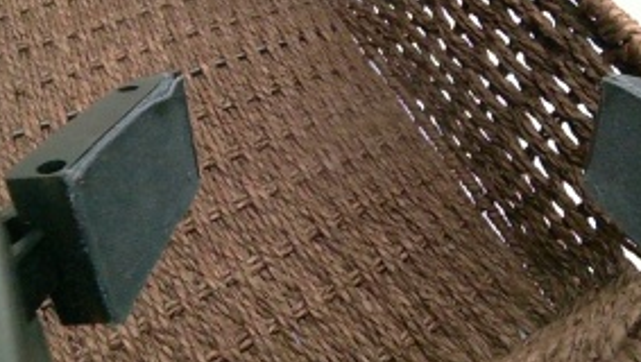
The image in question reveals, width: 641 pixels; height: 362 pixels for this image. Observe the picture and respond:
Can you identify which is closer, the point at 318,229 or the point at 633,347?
the point at 633,347

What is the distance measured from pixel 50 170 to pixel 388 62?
0.201m

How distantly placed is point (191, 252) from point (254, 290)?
1.22 inches

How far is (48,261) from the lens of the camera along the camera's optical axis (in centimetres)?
7.2

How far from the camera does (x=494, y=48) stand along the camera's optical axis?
17.4 centimetres

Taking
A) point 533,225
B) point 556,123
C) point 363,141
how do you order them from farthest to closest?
point 363,141
point 533,225
point 556,123

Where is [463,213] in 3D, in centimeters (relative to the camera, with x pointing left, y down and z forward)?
(-6.6, 1.5, 22.2)

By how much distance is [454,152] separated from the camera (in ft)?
0.750

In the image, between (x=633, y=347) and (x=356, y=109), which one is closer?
(x=633, y=347)

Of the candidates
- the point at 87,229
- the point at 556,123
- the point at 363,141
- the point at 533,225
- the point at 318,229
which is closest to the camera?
the point at 87,229

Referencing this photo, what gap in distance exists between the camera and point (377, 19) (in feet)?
0.798

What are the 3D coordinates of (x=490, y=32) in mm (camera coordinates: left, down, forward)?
(-63, -55, 172)

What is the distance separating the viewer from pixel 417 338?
19.7 cm

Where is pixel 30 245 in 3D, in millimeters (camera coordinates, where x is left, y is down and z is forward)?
(38, 8, 68)

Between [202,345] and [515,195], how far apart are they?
0.136m

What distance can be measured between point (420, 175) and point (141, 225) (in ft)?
0.543

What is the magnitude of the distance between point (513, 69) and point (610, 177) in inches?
3.50

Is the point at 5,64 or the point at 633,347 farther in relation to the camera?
the point at 5,64

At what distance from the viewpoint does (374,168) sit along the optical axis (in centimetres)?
23.0

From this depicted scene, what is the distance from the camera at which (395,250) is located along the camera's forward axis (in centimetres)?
21.3

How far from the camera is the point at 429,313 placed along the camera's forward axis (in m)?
0.202

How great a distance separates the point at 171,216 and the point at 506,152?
0.469 feet

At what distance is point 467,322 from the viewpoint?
0.659 feet
